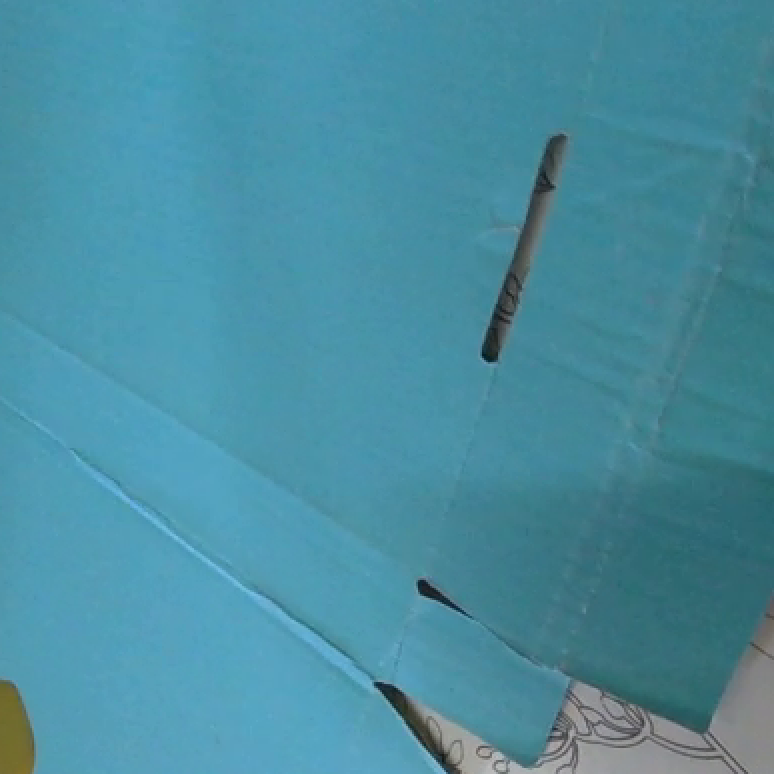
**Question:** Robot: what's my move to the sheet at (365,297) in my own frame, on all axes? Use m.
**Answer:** Left 0.009 m, up 0.026 m, forward 0.086 m.

